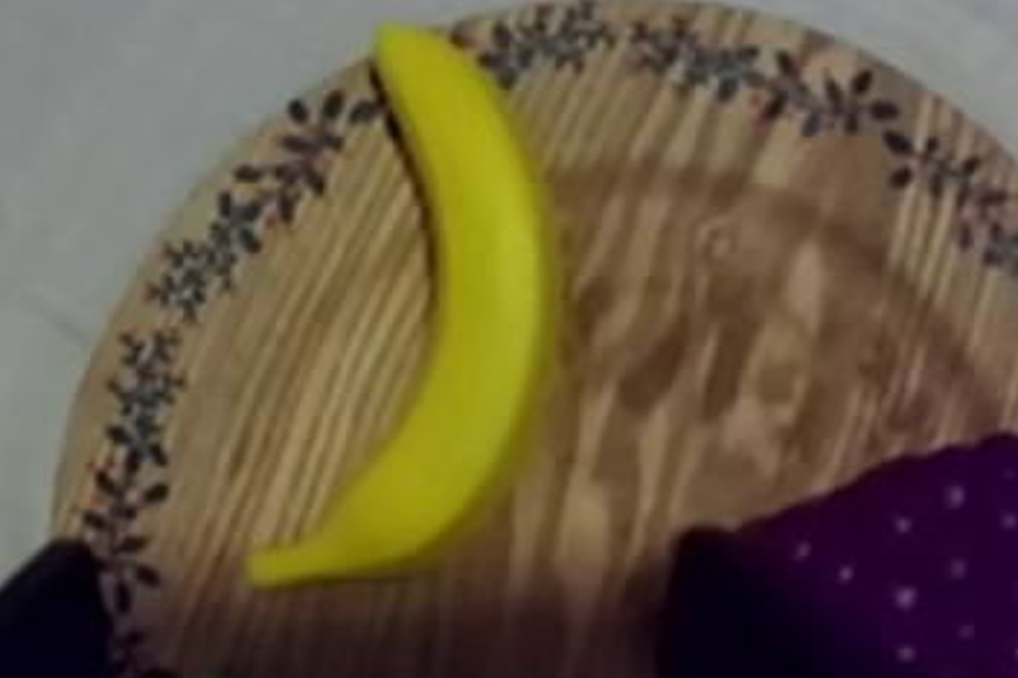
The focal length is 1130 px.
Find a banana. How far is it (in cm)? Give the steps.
Position in the image: (434, 481)
Endpoints: (375, 572), (493, 85)
Span in pixels = √((493 − 375)² + (572 − 85)²) = 501 px
Physical span ≈ 13.2 cm
Distance from the camera = focal length × physical span / span in pixels = 1130 × 13.2 / 501 = 29.8 cm
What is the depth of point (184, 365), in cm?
32.0
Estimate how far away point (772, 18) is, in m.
0.313
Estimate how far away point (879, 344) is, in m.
0.295
